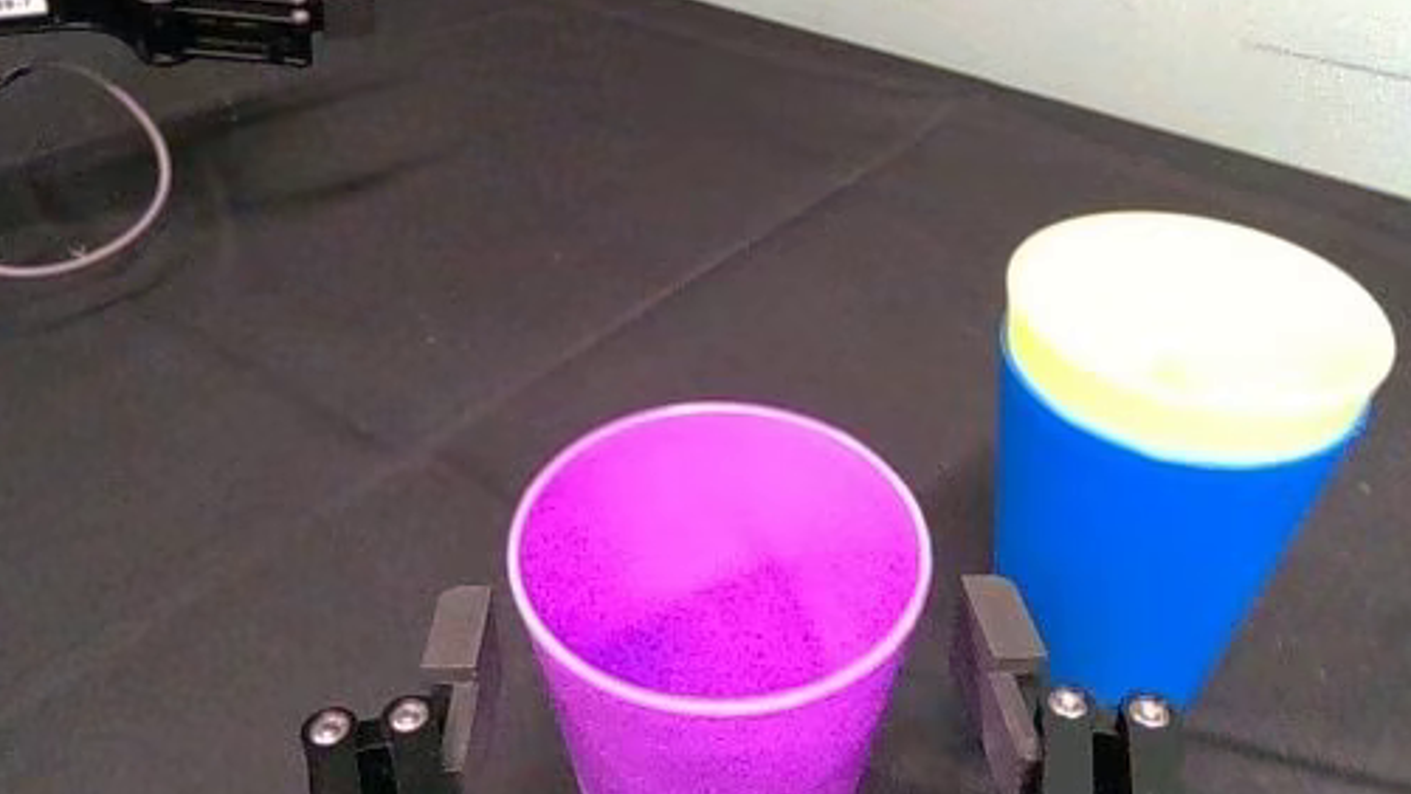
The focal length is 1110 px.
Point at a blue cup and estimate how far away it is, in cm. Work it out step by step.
Location: (1156, 558)
Edges: (1004, 381), (1300, 521)
Span in the image = √((1300 - 1004)² + (521 - 381)²) = 327 px
Real span ≈ 5.4 cm
Depth = focal length · real span / span in the image = 1110 · 5.4 / 327 = 18.3 cm
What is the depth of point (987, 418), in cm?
31.7
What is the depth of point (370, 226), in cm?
41.7
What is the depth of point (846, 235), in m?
0.404
